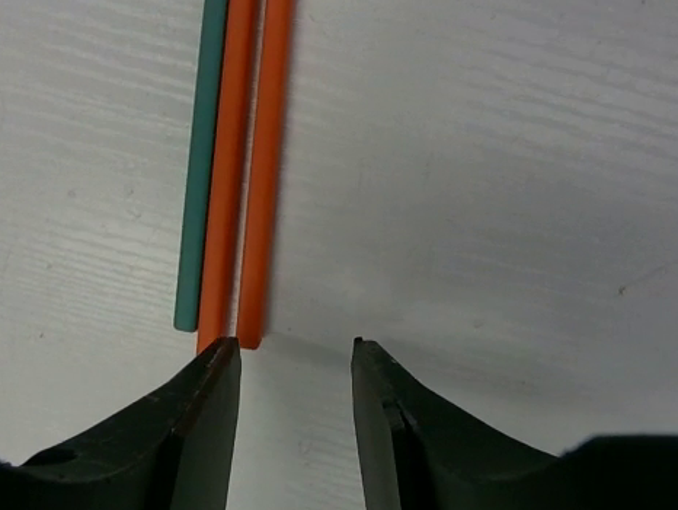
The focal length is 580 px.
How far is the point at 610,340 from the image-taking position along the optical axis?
0.151 m

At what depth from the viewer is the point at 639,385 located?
0.507 feet

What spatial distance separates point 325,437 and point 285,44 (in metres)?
0.109

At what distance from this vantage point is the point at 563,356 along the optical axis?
154mm

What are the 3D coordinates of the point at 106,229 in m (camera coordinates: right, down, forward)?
(-0.064, -0.007, 0.153)

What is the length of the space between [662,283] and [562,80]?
5.6 cm

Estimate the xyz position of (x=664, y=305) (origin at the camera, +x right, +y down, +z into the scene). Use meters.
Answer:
(0.080, 0.013, 0.147)

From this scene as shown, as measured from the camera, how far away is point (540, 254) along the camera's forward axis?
146 millimetres

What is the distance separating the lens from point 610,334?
15.1 cm

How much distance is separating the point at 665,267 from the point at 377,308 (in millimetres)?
70

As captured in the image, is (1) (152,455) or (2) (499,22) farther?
(2) (499,22)

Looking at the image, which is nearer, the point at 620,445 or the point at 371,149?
the point at 620,445

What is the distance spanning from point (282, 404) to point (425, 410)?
3.15 inches

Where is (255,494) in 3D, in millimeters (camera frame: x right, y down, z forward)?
(-26, 76, 177)

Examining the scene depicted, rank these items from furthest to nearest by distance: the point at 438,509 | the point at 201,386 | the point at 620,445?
the point at 201,386
the point at 438,509
the point at 620,445

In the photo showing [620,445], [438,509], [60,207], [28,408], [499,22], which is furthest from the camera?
[28,408]

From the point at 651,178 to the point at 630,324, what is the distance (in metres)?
0.037

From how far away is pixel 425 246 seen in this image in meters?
0.148

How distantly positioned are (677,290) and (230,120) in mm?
117

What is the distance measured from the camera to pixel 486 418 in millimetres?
162

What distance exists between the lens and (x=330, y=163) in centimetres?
14.3

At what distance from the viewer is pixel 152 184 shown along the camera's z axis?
14.8 cm
